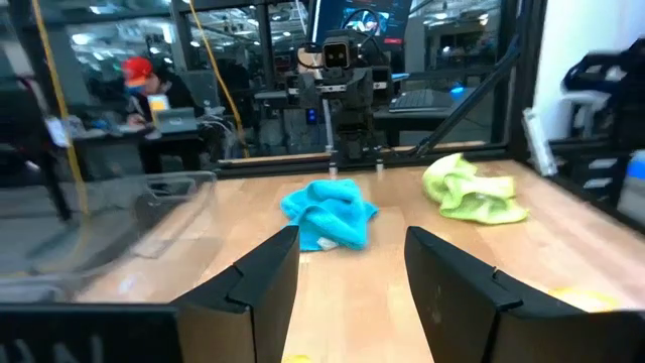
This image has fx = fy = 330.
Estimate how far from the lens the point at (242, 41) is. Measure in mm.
2978
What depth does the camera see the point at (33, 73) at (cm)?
210.0
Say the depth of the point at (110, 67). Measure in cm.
307.9
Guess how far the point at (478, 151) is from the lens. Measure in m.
0.777
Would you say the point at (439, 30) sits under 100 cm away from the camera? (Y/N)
N.
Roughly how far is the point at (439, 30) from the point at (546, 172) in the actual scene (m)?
2.052
